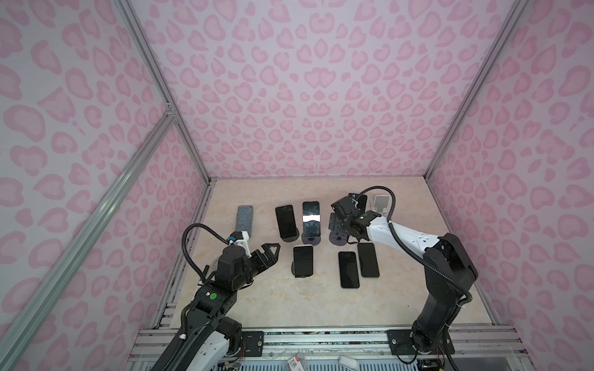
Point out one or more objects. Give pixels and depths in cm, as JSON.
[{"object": "green-edged black phone", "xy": [367, 251], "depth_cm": 94.8}, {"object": "black front phone stand", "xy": [295, 276], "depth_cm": 86.1}, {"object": "aluminium base rail", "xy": [472, 342], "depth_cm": 76.4}, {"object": "phone on left rear stand", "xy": [285, 215], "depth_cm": 91.3}, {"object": "black left rear stand", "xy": [291, 239], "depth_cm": 100.2}, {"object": "purple-edged phone with glare", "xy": [311, 217], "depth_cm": 94.4}]
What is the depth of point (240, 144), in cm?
110.2
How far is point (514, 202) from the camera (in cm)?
77.8
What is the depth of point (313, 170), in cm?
123.2
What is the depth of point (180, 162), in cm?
103.0
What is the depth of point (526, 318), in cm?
74.0
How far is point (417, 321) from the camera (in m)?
0.65
